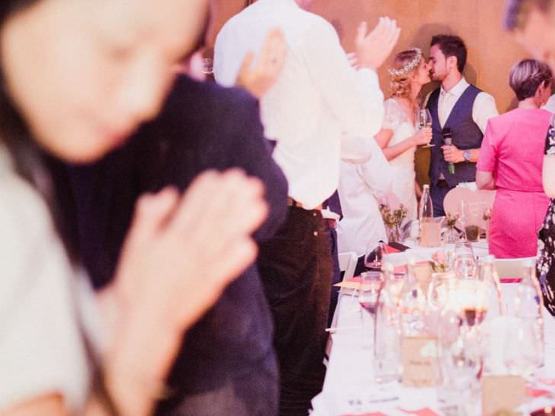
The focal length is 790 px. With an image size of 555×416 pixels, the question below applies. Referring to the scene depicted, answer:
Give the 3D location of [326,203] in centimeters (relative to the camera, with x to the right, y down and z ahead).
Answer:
(26, -3, 417)

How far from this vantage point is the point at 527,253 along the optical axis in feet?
11.8

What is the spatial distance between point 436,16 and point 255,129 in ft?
15.0

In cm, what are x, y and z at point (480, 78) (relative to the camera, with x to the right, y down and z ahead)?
(155, -99, 588)

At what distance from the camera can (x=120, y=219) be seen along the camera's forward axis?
144 cm

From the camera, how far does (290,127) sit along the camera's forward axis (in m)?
2.96

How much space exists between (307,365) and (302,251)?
0.45 m

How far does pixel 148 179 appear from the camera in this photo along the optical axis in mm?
1476

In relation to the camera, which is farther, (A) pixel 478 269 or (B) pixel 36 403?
(A) pixel 478 269

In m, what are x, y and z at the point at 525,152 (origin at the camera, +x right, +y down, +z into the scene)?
(1.14, -0.26, 3.52)

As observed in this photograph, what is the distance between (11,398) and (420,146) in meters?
5.27

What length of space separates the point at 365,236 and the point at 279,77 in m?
1.49

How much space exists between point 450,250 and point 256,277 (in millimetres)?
1425

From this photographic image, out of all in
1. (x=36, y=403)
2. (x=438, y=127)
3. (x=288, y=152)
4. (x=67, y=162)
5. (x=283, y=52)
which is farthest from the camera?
(x=438, y=127)

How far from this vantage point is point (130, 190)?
4.79 feet

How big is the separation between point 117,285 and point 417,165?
521 centimetres

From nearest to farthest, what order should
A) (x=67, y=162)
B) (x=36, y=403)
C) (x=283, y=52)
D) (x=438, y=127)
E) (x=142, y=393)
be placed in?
(x=36, y=403)
(x=142, y=393)
(x=67, y=162)
(x=283, y=52)
(x=438, y=127)

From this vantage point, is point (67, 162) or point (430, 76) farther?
point (430, 76)

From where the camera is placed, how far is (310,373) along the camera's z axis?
10.0 feet

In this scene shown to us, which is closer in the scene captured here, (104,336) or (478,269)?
(104,336)

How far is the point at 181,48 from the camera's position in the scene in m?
0.88

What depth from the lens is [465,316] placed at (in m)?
1.78

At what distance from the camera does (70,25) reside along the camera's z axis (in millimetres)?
796
